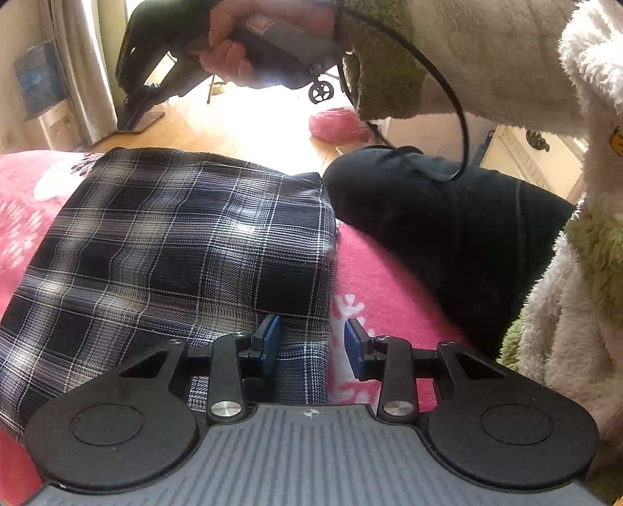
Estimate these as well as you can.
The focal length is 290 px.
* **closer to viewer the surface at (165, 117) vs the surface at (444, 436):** surface at (444, 436)
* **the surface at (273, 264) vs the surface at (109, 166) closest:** surface at (273, 264)
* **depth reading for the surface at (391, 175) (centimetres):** 26.1
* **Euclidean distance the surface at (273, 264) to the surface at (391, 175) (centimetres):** 16.2
